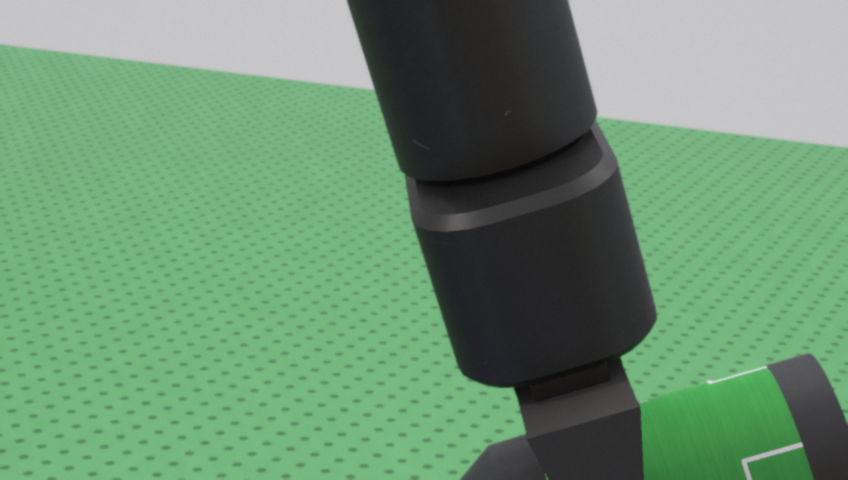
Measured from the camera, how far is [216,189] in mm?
4149

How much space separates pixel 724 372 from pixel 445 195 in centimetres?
263.7

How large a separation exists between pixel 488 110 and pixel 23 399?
2.533 meters

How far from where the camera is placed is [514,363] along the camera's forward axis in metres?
0.463

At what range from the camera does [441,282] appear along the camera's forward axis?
46.3cm

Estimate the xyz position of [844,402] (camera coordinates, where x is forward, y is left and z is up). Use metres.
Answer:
(2.909, -0.736, -0.284)

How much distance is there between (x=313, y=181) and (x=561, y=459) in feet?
12.436

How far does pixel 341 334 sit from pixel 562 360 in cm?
274.1

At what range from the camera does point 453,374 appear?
300.7cm

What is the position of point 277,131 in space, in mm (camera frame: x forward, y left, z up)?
(4733, 417, 309)

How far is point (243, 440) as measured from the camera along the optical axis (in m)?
2.721

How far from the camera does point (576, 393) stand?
18.47 inches

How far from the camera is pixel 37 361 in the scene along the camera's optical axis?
9.964 feet

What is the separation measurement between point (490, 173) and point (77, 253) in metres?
3.274

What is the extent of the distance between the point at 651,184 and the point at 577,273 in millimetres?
3840

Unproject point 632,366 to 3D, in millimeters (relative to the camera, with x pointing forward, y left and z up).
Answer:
(3056, -383, -232)

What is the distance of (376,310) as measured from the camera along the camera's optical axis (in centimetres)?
332.3

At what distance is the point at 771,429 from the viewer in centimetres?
50.9
